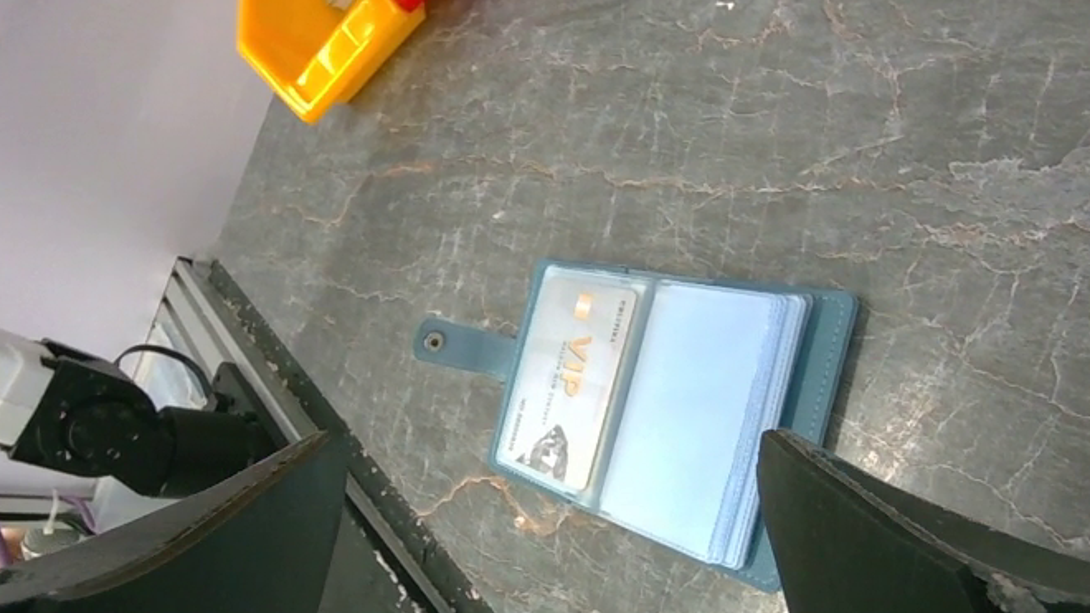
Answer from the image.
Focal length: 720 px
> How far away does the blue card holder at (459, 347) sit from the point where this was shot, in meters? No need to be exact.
about 0.35m
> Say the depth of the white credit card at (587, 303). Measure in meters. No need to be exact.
about 0.31m
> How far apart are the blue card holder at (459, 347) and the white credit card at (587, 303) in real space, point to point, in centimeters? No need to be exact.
about 7cm
